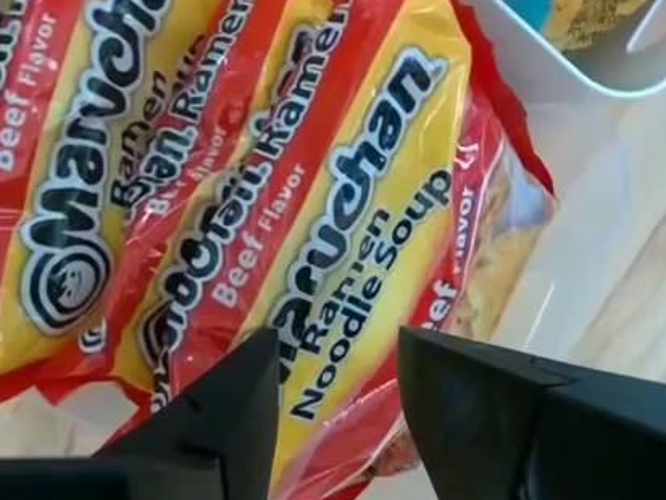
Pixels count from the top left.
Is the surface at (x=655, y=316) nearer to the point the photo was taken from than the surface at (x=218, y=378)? No.
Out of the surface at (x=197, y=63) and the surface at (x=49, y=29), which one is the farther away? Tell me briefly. The surface at (x=197, y=63) is more distant.
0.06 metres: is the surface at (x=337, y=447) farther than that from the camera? Yes.
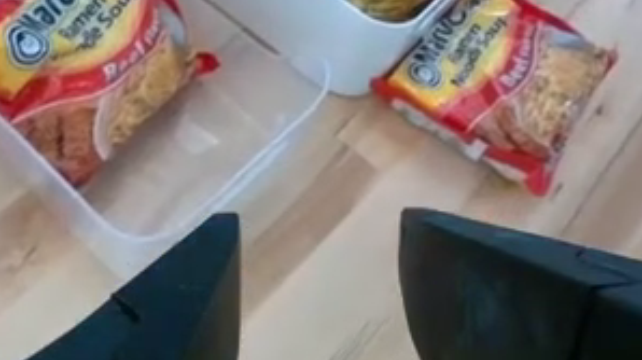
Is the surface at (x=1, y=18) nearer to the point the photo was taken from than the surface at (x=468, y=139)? Yes.
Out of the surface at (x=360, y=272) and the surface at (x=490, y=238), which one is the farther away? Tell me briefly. The surface at (x=360, y=272) is more distant.
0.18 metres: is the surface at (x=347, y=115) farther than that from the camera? Yes.
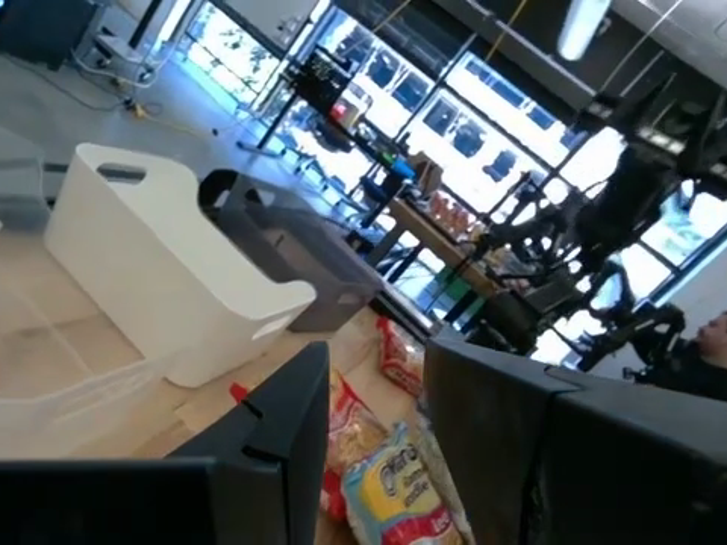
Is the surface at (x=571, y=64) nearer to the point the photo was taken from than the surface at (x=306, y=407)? No.
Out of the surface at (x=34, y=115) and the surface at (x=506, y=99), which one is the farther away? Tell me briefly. The surface at (x=506, y=99) is more distant.
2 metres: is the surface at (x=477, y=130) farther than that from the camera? Yes.
